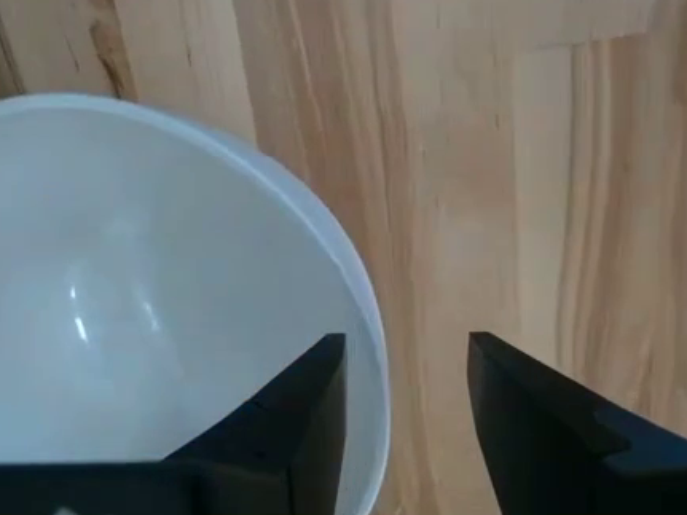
Q: The bare wooden table seen at 644,217 is less than 4 inches from camera, true?
A: No
B: Yes
A: A
Q: Tell me how far into the scene the spot at pixel 101,243 sits, measured from the camera.
A: 13.3 inches
B: 7.3 inches
A: B
Q: How far does the spot at pixel 509,112 lie from the point of view of this shot?
A: 6.6 inches
B: 13.6 inches
A: A
Q: depth from camera for the spot at pixel 536,39
A: 9.3 inches
B: 6.3 inches
C: 4.2 inches
D: 2.9 inches
A: B
Q: From the camera, how far is the spot at pixel 265,254?
A: 1.3 inches
B: 7.0 inches
C: 2.3 inches
D: 4.0 inches
A: B
Q: Which one is closer to the lens, the spot at pixel 544,447 or the spot at pixel 445,453, in this image?
A: the spot at pixel 445,453
B: the spot at pixel 544,447
A: B
